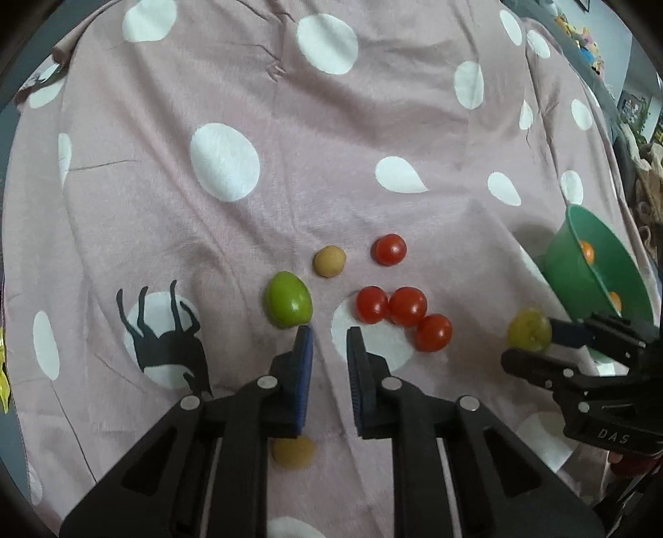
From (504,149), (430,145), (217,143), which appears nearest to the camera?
(217,143)

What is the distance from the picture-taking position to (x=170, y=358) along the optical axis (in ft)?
0.480

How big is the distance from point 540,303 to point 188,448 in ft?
0.874

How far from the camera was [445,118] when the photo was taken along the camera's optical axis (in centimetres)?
25.8

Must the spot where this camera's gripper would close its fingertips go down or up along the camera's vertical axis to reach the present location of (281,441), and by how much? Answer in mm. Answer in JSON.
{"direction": "down", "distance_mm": 69}

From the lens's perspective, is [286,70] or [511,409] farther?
[286,70]

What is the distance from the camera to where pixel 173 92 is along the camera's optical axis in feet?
0.478

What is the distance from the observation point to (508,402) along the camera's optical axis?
0.148 m

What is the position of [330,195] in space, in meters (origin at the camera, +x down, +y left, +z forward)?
(-0.069, 0.001, 0.227)

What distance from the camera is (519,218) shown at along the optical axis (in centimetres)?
29.0

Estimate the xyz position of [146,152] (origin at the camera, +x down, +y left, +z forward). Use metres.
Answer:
(-0.093, 0.146, 0.145)

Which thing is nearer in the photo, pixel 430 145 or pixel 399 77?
pixel 399 77

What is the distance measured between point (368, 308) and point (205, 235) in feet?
0.427

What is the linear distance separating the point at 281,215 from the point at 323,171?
0.223 ft

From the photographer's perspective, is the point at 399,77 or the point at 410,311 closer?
the point at 410,311

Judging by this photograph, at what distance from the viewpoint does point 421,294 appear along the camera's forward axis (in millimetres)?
186

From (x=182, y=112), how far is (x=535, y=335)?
0.310 metres

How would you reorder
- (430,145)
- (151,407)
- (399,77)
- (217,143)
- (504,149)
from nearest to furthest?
1. (151,407)
2. (217,143)
3. (399,77)
4. (430,145)
5. (504,149)

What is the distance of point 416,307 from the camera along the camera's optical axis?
0.181m

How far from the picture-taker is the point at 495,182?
32.8 cm

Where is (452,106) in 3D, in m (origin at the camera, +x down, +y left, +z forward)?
(-0.209, -0.154, 0.248)

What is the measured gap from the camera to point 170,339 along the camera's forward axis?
0.149m

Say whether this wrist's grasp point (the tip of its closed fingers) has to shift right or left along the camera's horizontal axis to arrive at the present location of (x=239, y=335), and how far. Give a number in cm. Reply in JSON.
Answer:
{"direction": "left", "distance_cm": 5.9}

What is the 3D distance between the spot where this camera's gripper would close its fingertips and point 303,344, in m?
0.029

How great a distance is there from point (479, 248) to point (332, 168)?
169 millimetres

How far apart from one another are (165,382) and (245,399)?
0.408 ft

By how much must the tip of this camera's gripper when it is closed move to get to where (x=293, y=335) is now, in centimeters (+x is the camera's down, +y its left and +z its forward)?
(1.4, 2.8, 5.5)
